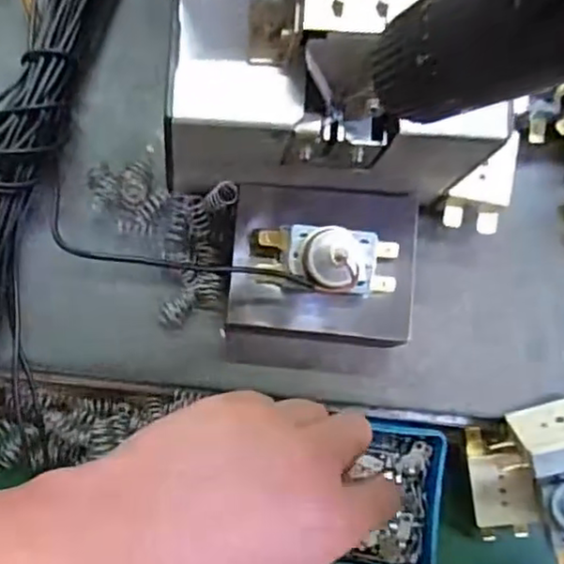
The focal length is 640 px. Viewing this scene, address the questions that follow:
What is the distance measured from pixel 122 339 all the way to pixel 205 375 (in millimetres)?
44

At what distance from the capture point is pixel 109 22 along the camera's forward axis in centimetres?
34.0

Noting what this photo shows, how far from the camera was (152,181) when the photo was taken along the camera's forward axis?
0.31m

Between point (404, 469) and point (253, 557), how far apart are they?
0.438ft

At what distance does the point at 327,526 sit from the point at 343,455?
0.104ft

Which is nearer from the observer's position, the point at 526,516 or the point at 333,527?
the point at 333,527

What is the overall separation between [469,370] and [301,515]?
13.2 centimetres

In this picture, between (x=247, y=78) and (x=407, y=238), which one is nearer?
(x=247, y=78)

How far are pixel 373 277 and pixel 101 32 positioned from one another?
0.629 ft

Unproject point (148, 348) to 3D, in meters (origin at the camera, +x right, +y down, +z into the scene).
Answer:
(-0.065, 0.033, 0.301)

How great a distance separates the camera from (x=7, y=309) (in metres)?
0.28

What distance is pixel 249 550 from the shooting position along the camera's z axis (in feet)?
0.69

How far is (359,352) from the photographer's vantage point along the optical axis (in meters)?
0.32

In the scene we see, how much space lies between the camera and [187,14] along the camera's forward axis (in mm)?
254

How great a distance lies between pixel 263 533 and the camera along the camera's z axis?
0.21m

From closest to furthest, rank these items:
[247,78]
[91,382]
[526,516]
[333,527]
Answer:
[333,527], [247,78], [91,382], [526,516]

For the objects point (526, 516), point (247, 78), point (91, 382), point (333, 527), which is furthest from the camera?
point (526, 516)

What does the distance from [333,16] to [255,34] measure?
35mm

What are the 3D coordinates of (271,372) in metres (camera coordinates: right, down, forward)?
(-0.006, 0.045, 0.313)

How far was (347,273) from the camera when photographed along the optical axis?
28.0 centimetres

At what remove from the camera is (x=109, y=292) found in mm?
303

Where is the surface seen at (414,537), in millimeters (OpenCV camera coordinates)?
(62, 125, 318)

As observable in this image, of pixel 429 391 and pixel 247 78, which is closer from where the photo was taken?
pixel 247 78
